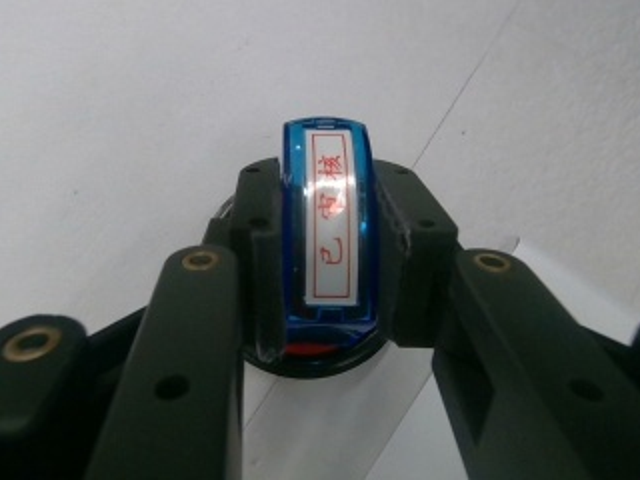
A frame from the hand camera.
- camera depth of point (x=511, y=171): 17.4 cm
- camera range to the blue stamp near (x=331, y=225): 9.2 cm
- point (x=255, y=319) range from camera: 8.6 cm
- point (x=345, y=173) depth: 9.3 cm
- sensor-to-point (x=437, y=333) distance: 9.0 cm
